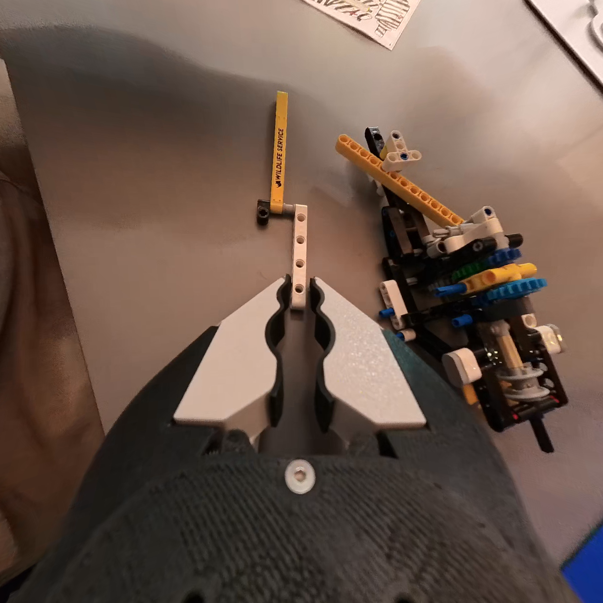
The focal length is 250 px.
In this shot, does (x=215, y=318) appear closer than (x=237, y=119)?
Yes

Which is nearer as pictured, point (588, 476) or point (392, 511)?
point (392, 511)

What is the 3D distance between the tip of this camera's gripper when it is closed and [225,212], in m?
0.066

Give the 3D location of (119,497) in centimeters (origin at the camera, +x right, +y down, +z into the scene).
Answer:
(-3.6, 3.9, 5.0)

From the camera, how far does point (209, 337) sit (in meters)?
0.090

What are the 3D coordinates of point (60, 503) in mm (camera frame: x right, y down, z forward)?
(-140, 118, 147)

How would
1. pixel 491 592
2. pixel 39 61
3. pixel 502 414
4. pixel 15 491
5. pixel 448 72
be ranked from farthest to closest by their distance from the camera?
1. pixel 448 72
2. pixel 39 61
3. pixel 15 491
4. pixel 502 414
5. pixel 491 592

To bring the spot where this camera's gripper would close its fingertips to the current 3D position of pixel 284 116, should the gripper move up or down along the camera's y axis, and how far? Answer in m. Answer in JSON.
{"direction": "up", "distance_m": 0.119}

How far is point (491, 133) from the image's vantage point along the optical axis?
8.95 inches

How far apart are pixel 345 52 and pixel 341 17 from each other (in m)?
0.045

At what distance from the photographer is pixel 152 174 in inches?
6.32

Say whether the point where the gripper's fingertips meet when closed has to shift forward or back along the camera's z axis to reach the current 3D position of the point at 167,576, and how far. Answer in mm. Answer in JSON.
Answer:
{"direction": "back", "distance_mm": 114}

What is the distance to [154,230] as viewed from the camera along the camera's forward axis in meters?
0.151

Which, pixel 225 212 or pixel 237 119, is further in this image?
pixel 237 119

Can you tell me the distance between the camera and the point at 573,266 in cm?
20.1

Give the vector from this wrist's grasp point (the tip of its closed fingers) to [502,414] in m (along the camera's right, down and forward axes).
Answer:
(0.091, 0.066, -0.038)

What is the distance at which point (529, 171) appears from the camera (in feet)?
0.730

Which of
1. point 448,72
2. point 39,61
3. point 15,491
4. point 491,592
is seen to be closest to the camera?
point 491,592

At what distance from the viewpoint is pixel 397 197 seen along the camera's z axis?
0.557 feet

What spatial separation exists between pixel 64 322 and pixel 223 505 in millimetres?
145

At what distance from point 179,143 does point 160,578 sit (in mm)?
207

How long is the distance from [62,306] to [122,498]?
0.132 meters

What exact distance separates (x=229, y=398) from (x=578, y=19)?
0.559 meters

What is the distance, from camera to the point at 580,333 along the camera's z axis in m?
0.184

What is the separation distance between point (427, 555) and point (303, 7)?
362 mm

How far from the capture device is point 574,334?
0.599 feet

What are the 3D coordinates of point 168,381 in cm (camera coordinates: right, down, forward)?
(-3.9, 2.3, 7.4)
